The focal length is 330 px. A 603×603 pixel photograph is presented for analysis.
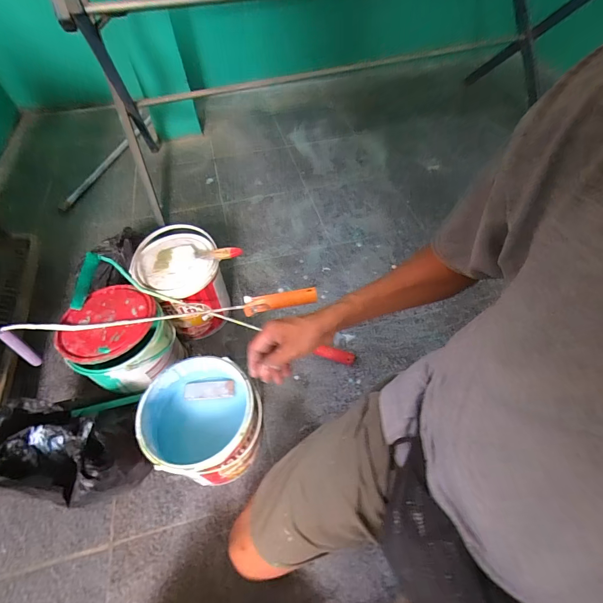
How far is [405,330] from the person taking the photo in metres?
0.84

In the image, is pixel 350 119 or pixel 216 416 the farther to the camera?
pixel 350 119

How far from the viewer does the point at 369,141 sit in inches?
54.40

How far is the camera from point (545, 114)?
227mm

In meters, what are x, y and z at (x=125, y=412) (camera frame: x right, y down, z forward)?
(-0.330, 0.208, 0.620)

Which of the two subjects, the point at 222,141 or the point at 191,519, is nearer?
the point at 191,519

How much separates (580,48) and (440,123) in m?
0.57

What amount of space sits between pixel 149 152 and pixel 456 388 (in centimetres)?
145.3

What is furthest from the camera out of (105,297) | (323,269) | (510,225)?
(323,269)

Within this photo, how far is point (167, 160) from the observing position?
4.421 ft

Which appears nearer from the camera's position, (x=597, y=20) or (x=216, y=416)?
(x=216, y=416)

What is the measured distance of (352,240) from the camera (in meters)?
1.03

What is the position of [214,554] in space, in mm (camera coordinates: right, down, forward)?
(-152, 443, 579)

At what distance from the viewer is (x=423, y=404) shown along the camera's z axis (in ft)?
1.36

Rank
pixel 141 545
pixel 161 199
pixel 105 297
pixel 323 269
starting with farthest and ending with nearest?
1. pixel 161 199
2. pixel 323 269
3. pixel 105 297
4. pixel 141 545

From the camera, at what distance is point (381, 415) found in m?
0.46

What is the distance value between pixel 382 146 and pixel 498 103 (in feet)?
1.97

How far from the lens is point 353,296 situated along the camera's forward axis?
43.5cm

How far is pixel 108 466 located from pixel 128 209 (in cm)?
93.1

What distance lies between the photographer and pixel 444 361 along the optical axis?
1.351ft

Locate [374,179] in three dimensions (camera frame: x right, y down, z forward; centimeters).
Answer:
(27.0, -45.3, 122.6)

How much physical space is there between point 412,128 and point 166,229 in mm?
1187

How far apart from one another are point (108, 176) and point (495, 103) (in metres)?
1.66
